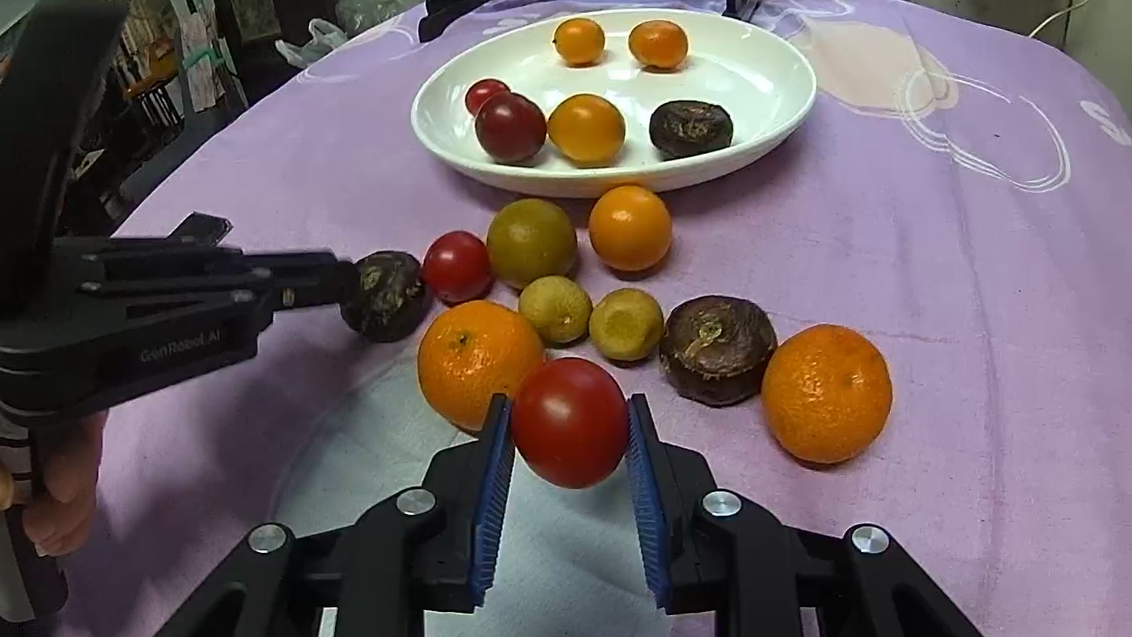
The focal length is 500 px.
**Checking: how far is the white oval plate @ (744,69) from my camera right now?
a: 59.7 centimeters
b: 31.6 centimeters**
b: 31.6 centimeters

**Quick check: the smooth round red tomato @ (569,423) wider than 5.1 centimeters?
a: No
b: Yes**
a: No

**Next, the distance between the large orange @ (479,350) and the white oval plate @ (744,69).
a: 282.3 centimeters
b: 130.8 centimeters
c: 60.6 centimeters
d: 28.1 centimeters**
d: 28.1 centimeters

**Is it the smooth round red tomato @ (569,423) or the large orange @ (479,350) that's closer to the camera?
a: the smooth round red tomato
b: the large orange**
a: the smooth round red tomato

